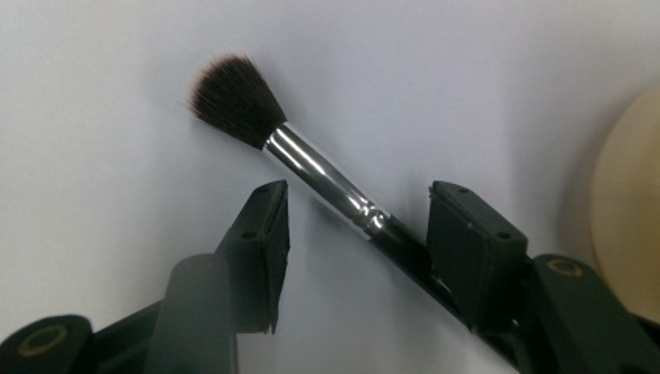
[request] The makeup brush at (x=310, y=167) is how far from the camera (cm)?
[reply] About 11.4 cm
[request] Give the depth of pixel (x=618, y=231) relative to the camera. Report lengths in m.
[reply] About 0.101 m
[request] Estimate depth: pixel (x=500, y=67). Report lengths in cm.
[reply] About 12.2 cm
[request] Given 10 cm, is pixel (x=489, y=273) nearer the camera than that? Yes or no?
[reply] Yes
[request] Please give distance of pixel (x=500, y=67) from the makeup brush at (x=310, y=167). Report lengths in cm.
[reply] About 7.8 cm
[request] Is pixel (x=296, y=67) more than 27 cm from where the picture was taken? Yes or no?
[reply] No
